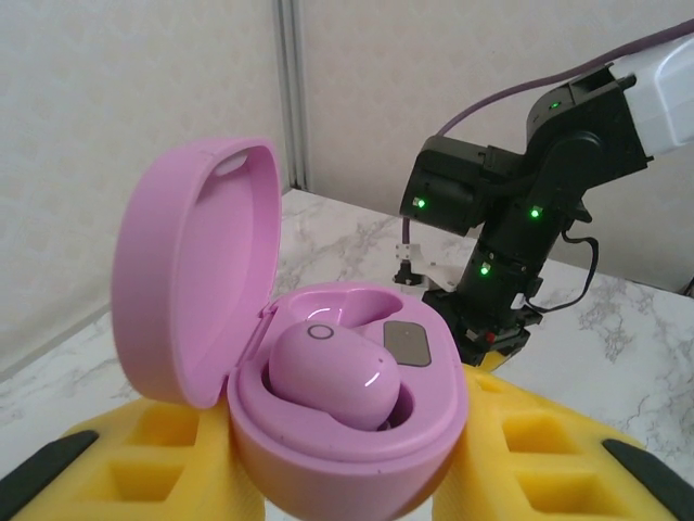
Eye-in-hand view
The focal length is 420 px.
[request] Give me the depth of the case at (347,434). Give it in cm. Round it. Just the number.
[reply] 6
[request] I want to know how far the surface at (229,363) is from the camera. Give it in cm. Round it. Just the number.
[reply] 7
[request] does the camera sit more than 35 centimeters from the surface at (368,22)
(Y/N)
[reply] Y
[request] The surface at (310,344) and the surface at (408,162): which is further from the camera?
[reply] surface at (408,162)
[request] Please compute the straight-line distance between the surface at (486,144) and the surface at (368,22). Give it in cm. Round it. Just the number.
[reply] 28
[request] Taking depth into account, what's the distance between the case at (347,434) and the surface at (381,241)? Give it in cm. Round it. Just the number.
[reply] 67
